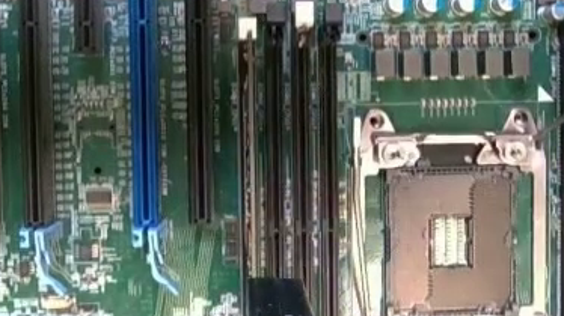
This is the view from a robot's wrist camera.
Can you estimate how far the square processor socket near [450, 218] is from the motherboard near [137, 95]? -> about 5.1 in
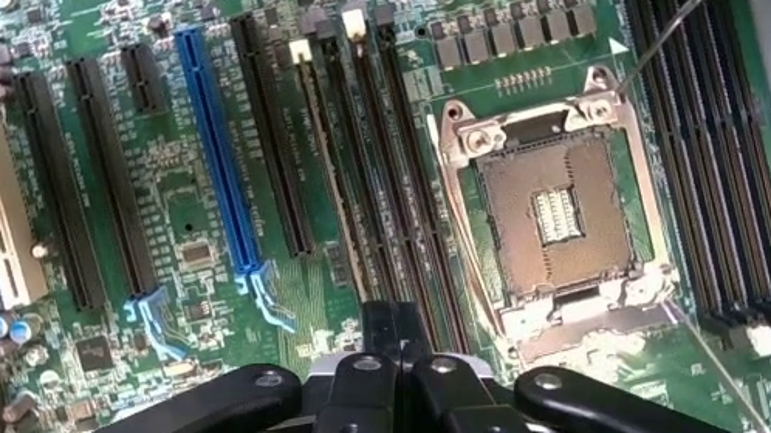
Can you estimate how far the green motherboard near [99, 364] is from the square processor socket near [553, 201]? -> about 7.2 in
